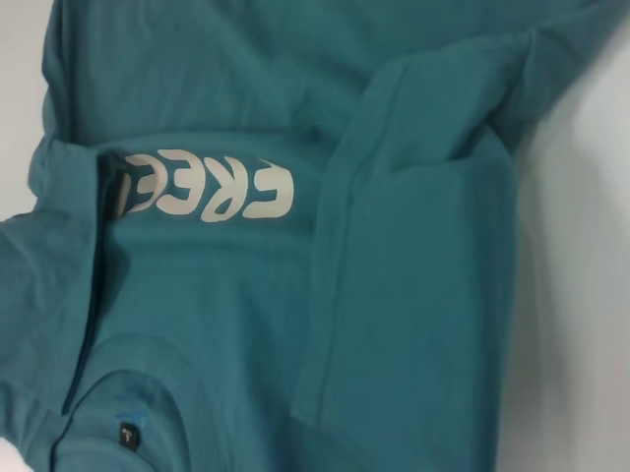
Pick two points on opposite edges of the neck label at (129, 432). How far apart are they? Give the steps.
True size ≈ 1.6 cm
Edge pixels: (129, 423), (129, 449)
Size in pixels = 449 − 423 = 26 px
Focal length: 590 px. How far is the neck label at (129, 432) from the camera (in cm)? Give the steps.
Depth = focal length × true size ÷ size in pixels = 590 × 1.6 ÷ 26 = 36.3 cm
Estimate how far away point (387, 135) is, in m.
0.30
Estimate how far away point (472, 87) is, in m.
0.27
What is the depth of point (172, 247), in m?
0.39
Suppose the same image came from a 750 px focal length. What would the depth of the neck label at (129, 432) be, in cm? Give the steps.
Depth = focal length × true size ÷ size in pixels = 750 × 1.6 ÷ 26 = 46.2 cm
